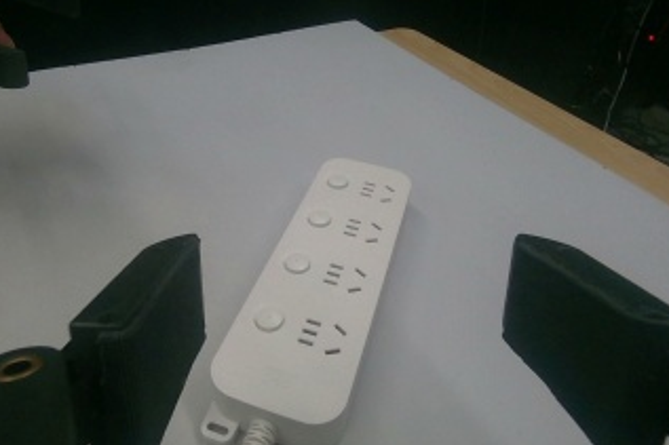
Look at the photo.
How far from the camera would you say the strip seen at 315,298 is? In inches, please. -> 9.9 inches, roughly.
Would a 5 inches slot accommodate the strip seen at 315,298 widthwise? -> yes
